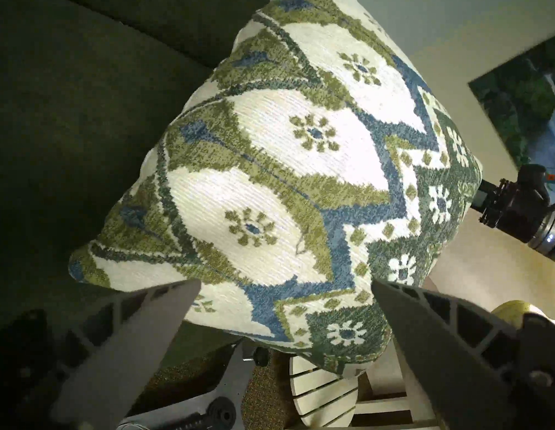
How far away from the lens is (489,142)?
1.18m

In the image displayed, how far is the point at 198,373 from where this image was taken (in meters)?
0.81

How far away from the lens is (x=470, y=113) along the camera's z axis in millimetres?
1232

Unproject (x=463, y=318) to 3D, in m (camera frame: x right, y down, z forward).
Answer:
(0.056, 0.031, 0.073)

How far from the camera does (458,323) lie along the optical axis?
7.4cm

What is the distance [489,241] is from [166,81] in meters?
1.46

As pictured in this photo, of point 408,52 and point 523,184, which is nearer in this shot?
point 523,184

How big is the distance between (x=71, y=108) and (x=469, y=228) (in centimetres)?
153.9

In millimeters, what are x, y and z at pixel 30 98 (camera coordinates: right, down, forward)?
(-278, -128, 246)

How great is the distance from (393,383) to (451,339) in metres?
1.60

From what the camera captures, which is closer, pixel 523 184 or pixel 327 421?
pixel 523 184

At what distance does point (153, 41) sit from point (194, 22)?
91mm

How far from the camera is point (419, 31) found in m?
1.25

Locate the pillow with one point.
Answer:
(296,165)

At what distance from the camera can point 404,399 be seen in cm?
99.7

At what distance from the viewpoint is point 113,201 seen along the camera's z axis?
0.29 meters

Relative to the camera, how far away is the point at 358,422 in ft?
3.79

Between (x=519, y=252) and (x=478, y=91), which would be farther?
(x=478, y=91)
